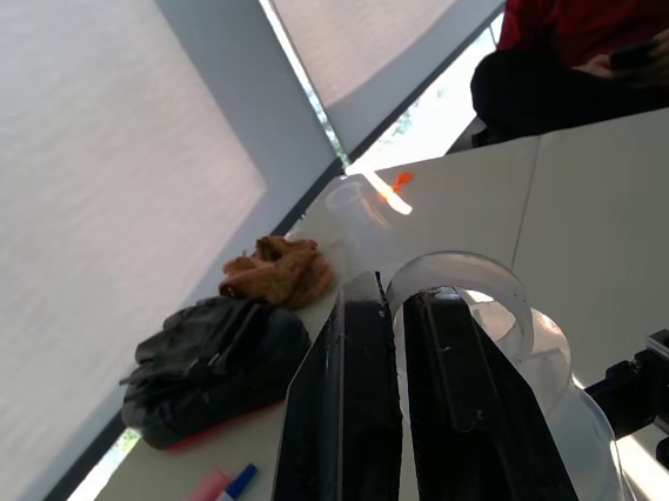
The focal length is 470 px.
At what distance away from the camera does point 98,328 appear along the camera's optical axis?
0.788m

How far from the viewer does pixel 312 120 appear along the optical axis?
1257 millimetres

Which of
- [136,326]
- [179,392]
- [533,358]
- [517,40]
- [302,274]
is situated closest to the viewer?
[533,358]

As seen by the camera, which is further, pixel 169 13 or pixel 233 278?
pixel 169 13

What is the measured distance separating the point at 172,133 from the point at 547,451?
0.958 m

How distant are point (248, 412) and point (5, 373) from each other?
427 millimetres

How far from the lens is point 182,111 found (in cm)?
93.7

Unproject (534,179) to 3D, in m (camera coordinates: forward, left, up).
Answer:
(0.645, -0.281, 0.100)

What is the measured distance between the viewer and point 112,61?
0.828 meters

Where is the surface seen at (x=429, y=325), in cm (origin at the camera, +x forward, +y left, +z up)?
(7.6, -1.6, -1.2)

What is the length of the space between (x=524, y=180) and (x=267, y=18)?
77.6 cm

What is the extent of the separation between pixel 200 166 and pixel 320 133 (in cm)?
42.2

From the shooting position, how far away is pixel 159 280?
0.884 m

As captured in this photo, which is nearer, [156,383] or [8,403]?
[156,383]

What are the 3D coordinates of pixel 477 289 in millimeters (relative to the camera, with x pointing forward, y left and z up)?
(91, -28, -8)

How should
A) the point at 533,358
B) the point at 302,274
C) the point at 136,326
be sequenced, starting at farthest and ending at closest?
1. the point at 136,326
2. the point at 302,274
3. the point at 533,358

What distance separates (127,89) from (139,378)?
56.5cm

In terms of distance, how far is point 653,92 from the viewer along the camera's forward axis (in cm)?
91.0

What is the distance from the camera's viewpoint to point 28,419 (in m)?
0.701

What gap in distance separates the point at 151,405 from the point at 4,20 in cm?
62.4

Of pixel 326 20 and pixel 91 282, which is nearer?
pixel 91 282

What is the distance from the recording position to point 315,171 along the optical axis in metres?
1.264

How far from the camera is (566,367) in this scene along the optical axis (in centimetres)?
10.5
